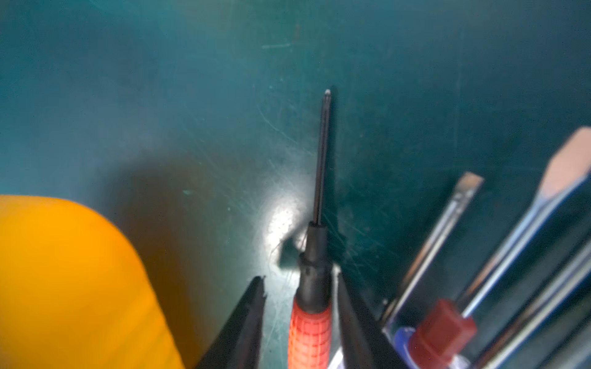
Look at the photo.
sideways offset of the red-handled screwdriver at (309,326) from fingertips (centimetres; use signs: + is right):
+0.6
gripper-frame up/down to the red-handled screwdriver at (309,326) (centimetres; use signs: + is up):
-0.3
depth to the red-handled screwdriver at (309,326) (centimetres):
8.7
